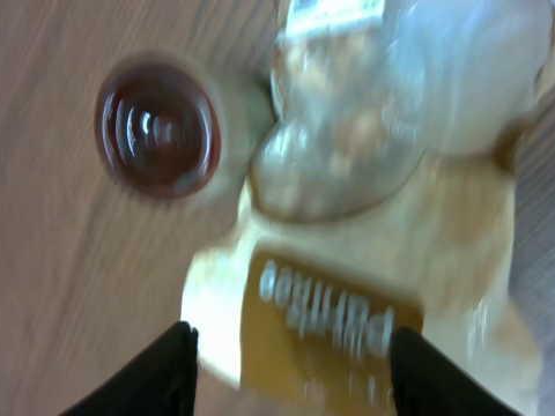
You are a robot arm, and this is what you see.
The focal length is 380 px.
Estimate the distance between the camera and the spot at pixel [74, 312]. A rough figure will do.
About 33 centimeters
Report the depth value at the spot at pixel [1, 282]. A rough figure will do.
About 35 centimeters
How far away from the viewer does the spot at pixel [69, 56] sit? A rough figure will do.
About 27 centimeters
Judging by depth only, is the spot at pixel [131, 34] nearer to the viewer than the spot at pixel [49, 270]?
Yes
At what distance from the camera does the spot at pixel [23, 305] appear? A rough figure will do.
About 35 centimeters
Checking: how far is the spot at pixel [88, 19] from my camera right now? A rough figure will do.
About 26 centimeters
